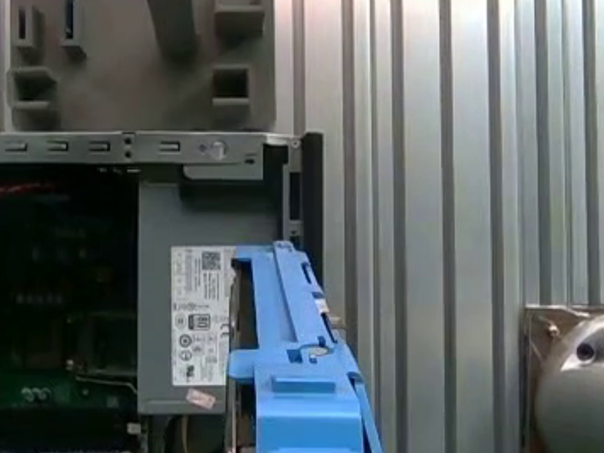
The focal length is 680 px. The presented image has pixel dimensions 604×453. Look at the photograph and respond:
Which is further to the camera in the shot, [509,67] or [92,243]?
[509,67]

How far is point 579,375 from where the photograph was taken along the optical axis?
509 millimetres

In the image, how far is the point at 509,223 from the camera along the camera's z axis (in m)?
0.562

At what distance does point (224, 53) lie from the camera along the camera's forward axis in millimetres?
538

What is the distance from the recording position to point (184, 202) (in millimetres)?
374

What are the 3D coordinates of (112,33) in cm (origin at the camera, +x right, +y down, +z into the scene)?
(-15.0, -15.3, 52.8)

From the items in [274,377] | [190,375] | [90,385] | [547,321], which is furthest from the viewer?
[547,321]

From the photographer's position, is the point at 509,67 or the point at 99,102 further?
the point at 509,67

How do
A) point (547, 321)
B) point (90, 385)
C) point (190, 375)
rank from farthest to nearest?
1. point (547, 321)
2. point (90, 385)
3. point (190, 375)

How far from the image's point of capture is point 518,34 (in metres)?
0.573

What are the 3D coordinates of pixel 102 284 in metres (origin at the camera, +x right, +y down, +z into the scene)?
(-0.151, 0.044, 0.498)

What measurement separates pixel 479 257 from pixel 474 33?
0.601ft

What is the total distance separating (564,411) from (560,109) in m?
0.242

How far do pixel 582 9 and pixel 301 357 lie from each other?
54.7 cm

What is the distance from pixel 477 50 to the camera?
0.569m

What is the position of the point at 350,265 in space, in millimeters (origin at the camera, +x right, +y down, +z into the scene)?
(38, 32, 545)

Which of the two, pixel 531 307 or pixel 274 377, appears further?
pixel 531 307

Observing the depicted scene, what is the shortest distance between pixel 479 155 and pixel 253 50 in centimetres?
20.1

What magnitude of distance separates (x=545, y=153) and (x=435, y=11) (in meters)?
0.147

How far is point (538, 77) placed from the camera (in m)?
0.573

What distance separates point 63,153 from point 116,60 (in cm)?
19.7

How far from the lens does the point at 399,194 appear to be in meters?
0.553

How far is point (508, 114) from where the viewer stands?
1.862ft
